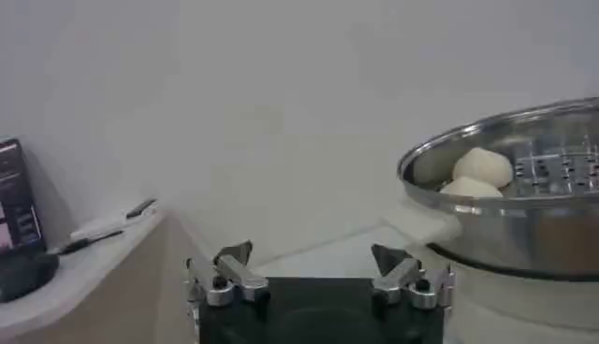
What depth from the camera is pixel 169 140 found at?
69.4 cm

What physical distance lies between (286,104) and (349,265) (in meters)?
0.36

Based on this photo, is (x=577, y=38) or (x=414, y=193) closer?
(x=414, y=193)

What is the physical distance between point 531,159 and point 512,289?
0.26 m

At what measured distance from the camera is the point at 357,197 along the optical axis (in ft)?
2.33

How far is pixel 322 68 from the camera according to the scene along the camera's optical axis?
2.120ft

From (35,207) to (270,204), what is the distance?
524 millimetres

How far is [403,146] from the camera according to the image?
2.230ft

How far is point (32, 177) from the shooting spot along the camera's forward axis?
2.347 feet

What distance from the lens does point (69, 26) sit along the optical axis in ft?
2.12

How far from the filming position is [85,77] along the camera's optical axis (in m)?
0.67

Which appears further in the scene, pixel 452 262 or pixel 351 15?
pixel 351 15

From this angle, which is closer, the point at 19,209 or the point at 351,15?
the point at 351,15

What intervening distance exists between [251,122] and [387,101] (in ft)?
0.98

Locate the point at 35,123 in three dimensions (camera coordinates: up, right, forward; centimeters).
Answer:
(10.9, -59.1, 69.1)

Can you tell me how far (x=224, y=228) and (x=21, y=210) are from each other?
0.45 m

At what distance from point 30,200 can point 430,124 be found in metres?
0.90

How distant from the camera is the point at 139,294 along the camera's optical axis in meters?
0.78

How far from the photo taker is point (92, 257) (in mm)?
541

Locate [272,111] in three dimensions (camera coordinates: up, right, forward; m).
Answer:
(0.132, -0.053, 0.672)

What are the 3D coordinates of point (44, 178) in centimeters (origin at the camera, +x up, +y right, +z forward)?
(-1.3, -59.2, 71.6)

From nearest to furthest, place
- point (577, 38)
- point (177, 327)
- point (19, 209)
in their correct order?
1. point (577, 38)
2. point (19, 209)
3. point (177, 327)

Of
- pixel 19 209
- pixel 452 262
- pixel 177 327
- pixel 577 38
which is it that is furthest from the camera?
pixel 177 327
